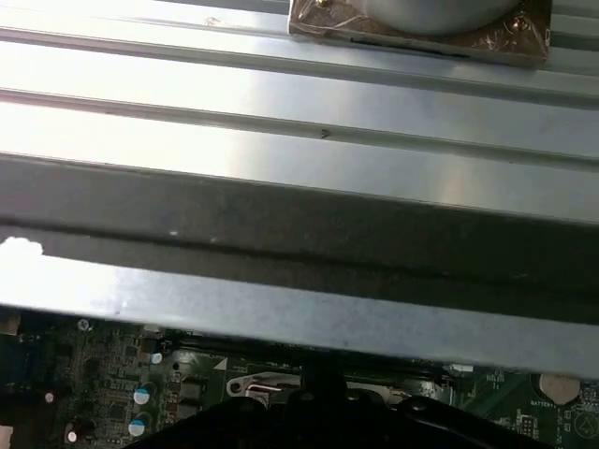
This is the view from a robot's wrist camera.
Relative to the camera, pixel (x=431, y=190) sits at a depth of 220mm.
The range from the camera to pixel (x=99, y=34) is 232mm.
Comparing pixel (x=540, y=404) with pixel (x=168, y=33), the object at greater depth is pixel (x=168, y=33).
Between pixel (x=431, y=190) and pixel (x=510, y=65), the distance is 96mm.
distance from pixel (x=126, y=116) to pixel (x=168, y=33) is roughly 60mm
The scene depth at pixel (x=126, y=116) is 226mm.
